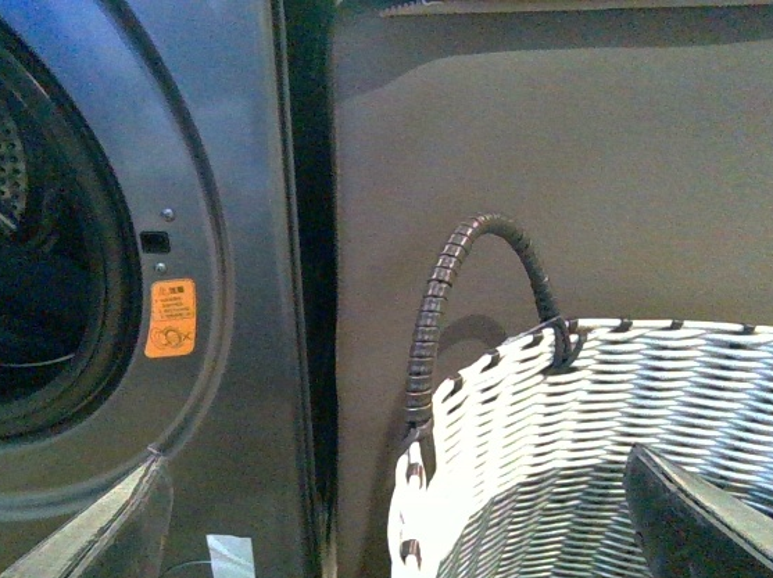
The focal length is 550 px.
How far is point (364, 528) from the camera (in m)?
0.503
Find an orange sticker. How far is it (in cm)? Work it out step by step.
Location: (170, 318)
Edges: (150, 318), (196, 318)
Apparent span = 196 - 150 = 46 px
Real span ≈ 3.3 cm
Depth = focal length · real span / apparent span = 550 · 3.3 / 46 = 39.5 cm
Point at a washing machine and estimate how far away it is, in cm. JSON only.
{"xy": [242, 209], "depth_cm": 33.6}
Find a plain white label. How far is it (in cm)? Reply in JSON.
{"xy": [229, 560], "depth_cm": 50.0}
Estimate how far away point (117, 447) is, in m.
0.446
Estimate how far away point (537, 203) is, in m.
0.336
